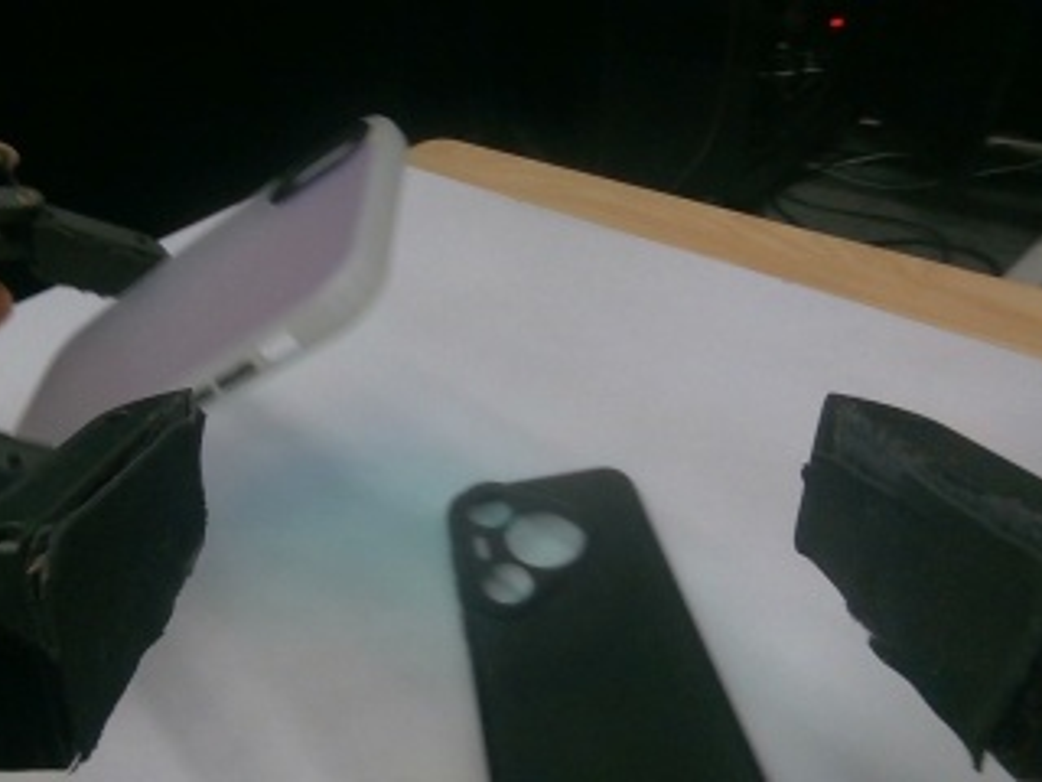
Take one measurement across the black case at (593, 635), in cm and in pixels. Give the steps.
True span ≈ 7.5 cm
Endpoints: (471, 657), (693, 619)
Span in the image = sqrt((693 - 471)^2 + (657 - 619)^2) = 225 px
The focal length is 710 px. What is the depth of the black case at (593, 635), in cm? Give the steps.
Distance = focal length * true span / span in the image = 710 * 7.5 / 225 = 23.7 cm
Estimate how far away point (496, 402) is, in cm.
34.9
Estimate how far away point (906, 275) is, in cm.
41.4
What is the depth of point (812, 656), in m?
0.23
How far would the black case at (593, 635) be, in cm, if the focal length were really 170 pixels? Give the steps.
Distance = focal length * true span / span in the image = 170 * 7.5 / 225 = 5.7 cm
